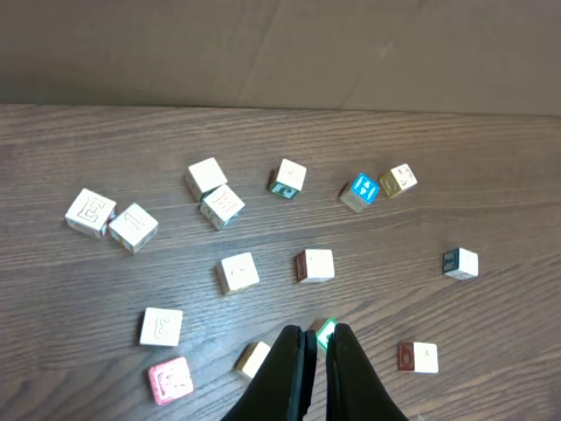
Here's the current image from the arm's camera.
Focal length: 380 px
Is pixel (305, 288) farther from the camera than pixel (447, 223)? Return a boolean. False
Which one is less deep in the scene, pixel (469, 221) or pixel (90, 60)? Use a full sentence. Of pixel (469, 221) and pixel (90, 60), nearest the camera position is pixel (90, 60).
How far from the camera would you say pixel (518, 226) is? Use a full sentence. The estimated depth of pixel (518, 226) from the camera is 0.561 meters.
Guess how far pixel (198, 29) is from the lens. Use a full sentence. In this image, the depth of pixel (198, 29) is roughly 0.350 meters.
Camera distance of pixel (247, 201)? Use a full sentence. Along the camera's viewing axis, pixel (247, 201) is 0.427 meters out.
What's the straight distance from pixel (518, 226) over to pixel (447, 223)? Use a full sentence. Measured point to point, pixel (518, 226) and pixel (447, 223) are 0.144 meters apart.
